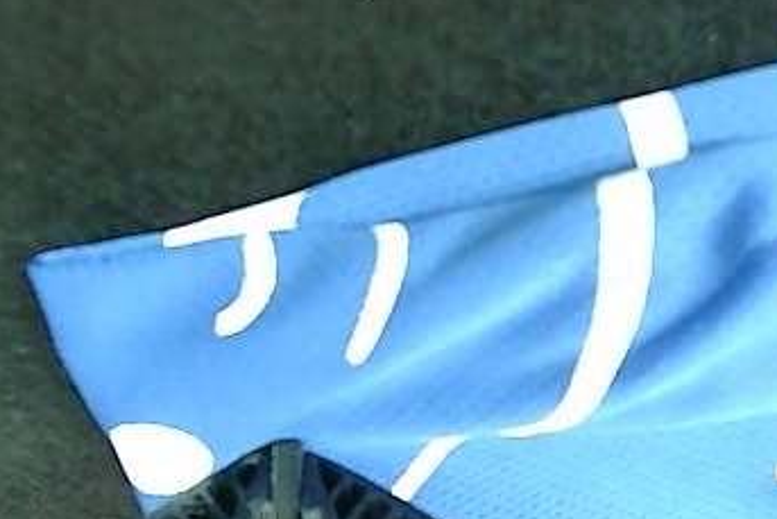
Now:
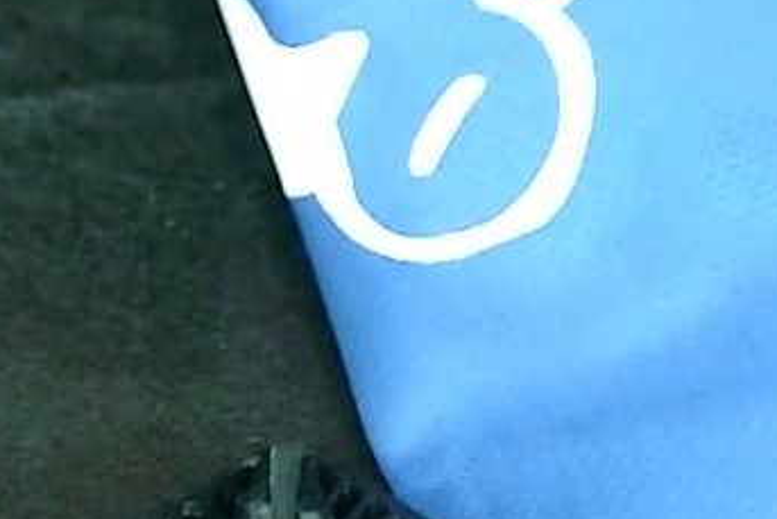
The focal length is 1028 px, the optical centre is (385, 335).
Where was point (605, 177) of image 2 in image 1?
out of view
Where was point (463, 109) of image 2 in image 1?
out of view
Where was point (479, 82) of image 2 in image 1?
out of view
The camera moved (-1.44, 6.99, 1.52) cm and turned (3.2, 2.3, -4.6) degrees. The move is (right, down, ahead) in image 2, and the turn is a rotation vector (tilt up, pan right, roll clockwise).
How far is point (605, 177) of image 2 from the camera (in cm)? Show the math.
In image 1: out of view, so can't triangulate
Estimated depth ≈ 11.4 cm
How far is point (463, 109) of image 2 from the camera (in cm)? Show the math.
In image 1: out of view, so can't triangulate
Estimated depth ≈ 11.0 cm
